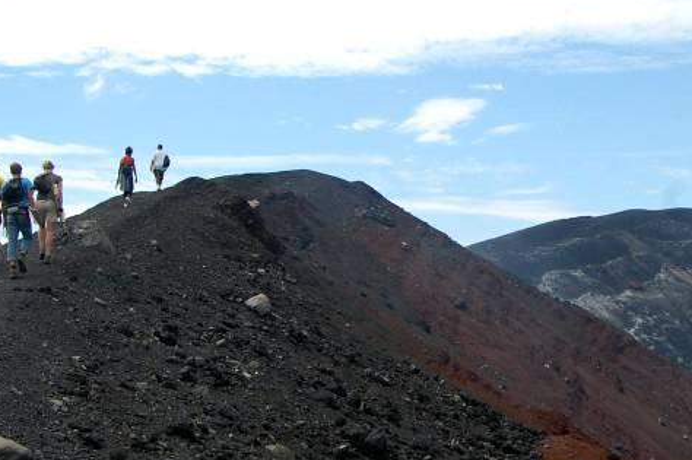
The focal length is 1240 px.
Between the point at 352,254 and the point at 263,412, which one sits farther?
the point at 352,254

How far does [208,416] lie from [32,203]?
5673mm

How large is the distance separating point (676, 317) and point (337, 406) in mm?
37359

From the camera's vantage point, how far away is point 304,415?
14431mm

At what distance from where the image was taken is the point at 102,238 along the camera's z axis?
19.7m

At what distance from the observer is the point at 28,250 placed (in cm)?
1947

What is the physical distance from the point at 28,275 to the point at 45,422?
602 cm

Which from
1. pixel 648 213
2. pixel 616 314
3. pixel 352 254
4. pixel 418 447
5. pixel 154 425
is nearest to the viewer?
pixel 154 425

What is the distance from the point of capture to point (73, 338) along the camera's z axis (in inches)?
555

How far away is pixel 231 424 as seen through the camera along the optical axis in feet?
42.7

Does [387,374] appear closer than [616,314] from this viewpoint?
Yes

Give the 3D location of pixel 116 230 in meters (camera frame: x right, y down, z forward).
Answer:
(-3.77, 0.00, 20.75)

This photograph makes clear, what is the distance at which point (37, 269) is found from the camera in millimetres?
17294

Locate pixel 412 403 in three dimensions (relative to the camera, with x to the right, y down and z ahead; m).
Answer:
(0.95, 2.48, 17.70)

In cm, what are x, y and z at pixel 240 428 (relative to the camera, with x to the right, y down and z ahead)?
(-109, 206, 1301)

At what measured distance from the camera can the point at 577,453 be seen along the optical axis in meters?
17.4

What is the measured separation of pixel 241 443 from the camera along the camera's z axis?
41.3ft

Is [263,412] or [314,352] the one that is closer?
[263,412]

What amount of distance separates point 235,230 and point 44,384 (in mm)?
11517

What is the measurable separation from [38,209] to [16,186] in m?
1.26

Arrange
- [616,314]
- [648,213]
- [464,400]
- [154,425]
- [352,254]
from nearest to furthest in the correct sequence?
[154,425], [464,400], [352,254], [616,314], [648,213]

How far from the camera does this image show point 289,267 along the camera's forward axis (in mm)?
23174

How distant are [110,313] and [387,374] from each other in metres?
4.94
